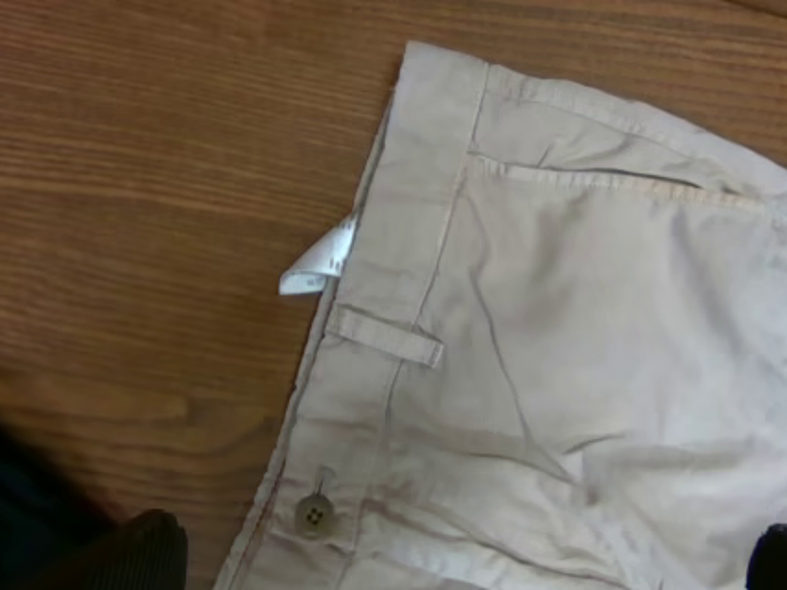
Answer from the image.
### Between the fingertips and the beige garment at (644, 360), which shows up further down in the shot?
The fingertips are further down in the shot.

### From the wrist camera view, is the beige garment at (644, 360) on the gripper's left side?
no

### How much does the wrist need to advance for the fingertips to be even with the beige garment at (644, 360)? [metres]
0.20 metres or so.

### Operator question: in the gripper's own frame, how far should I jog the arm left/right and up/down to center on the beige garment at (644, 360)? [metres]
Move the gripper 0.09 metres to the right and 0.07 metres down.

